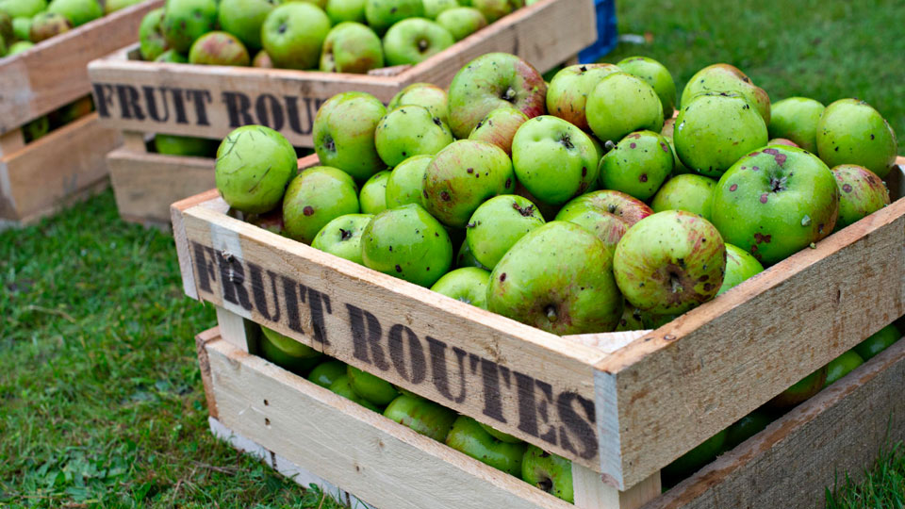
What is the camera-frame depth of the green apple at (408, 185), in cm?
237.7
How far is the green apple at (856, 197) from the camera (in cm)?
221.3
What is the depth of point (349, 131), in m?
2.713
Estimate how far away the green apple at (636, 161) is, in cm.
228.5
